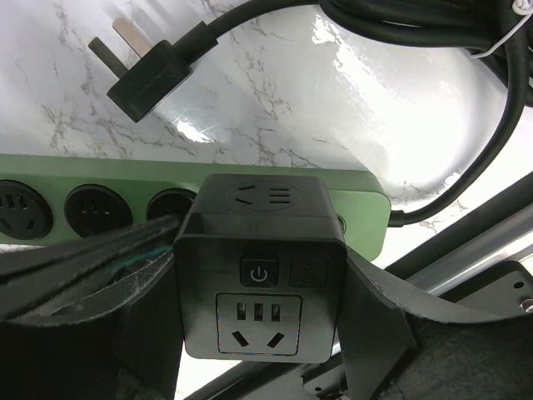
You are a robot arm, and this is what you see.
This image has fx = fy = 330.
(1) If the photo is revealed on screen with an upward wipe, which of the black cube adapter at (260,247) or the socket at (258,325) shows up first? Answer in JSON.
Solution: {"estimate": "the socket"}
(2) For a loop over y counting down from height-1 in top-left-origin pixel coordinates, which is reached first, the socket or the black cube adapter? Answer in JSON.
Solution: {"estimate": "the socket"}
